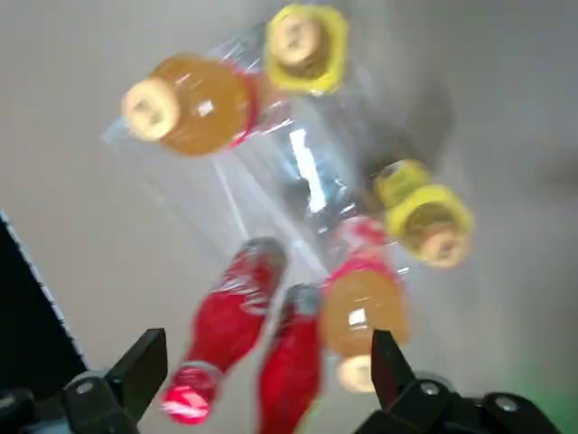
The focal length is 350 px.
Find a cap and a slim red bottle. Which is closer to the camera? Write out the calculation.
Cap: pixel (151, 110), depth ≈ 18.0 cm
Slim red bottle: pixel (229, 318), depth ≈ 23.5 cm
Comparison: 18.0 < 23.5
Answer: cap
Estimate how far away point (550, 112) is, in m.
0.405
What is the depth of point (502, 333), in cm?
50.9
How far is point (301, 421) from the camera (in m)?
0.236
